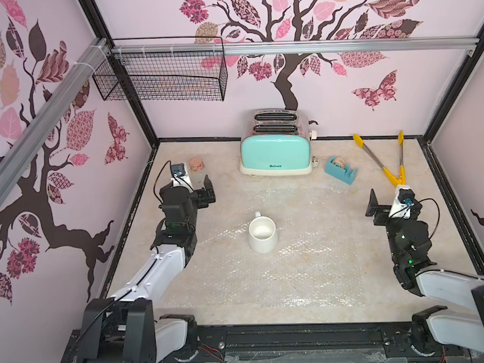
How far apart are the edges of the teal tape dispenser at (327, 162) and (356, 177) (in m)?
0.12
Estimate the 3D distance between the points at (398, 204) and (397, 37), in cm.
57.5
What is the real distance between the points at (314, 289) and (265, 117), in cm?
60.5
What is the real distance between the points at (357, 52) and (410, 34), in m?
0.17
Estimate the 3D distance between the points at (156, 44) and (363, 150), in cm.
84.7
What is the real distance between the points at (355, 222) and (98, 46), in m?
0.97
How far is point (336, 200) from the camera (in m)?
1.04
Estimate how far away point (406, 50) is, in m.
0.95
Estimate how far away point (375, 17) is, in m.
0.90
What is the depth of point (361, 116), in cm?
120.5
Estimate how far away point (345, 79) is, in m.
1.08
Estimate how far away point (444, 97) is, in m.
1.12
